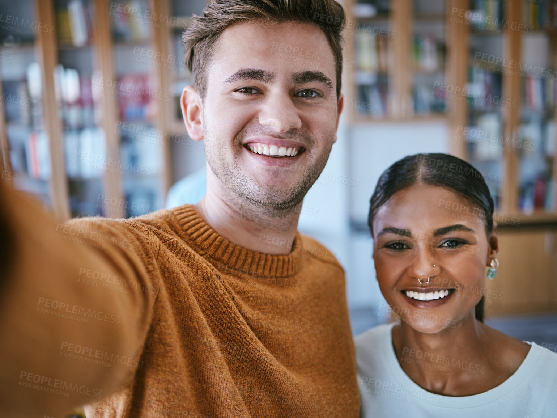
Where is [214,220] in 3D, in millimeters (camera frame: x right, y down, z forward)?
(-153, 28, 1039)

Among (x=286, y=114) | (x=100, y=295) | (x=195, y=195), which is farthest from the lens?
(x=195, y=195)

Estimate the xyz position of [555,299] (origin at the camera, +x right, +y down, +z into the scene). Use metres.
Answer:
(2.52, 0.83, 3.97)

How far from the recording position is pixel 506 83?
395 cm

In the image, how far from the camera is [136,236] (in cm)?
77

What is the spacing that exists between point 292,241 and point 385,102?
3175 mm

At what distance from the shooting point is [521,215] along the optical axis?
13.2 feet

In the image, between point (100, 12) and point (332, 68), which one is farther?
point (100, 12)

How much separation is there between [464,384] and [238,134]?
72 cm

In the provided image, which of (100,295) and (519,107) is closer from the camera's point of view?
(100,295)

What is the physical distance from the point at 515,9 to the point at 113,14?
3538mm

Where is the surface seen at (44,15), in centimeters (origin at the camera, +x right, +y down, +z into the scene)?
(-201, -166, 372)

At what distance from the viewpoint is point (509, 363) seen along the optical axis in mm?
892

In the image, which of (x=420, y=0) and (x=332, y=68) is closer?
(x=332, y=68)

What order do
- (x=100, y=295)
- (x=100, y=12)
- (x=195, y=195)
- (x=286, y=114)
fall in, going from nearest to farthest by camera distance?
1. (x=100, y=295)
2. (x=286, y=114)
3. (x=195, y=195)
4. (x=100, y=12)

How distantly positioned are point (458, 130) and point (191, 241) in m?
3.68

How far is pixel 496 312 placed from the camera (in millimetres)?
3852

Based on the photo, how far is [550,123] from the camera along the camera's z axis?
13.3 feet

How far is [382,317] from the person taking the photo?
3.52 metres

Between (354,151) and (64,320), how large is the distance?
161 inches

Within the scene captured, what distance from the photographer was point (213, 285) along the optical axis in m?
0.86

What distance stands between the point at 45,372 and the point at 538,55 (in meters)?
4.83

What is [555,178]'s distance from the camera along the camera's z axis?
407cm
